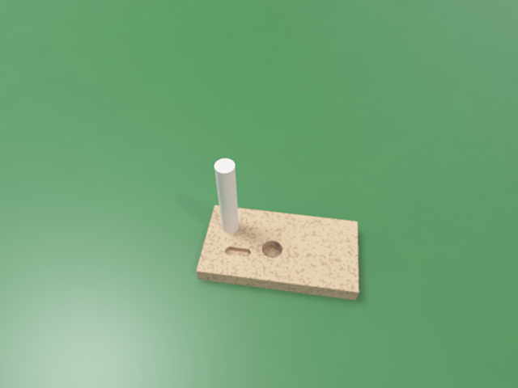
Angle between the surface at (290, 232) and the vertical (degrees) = 90 degrees
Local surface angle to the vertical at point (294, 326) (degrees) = 90 degrees
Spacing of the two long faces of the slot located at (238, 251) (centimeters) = 0.7 cm
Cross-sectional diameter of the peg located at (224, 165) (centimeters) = 1.3 cm
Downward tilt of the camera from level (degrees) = 49 degrees
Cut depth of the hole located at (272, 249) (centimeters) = 1.1 cm
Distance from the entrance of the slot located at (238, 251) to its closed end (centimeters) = 0.5 cm
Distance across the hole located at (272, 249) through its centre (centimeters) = 1.6 cm
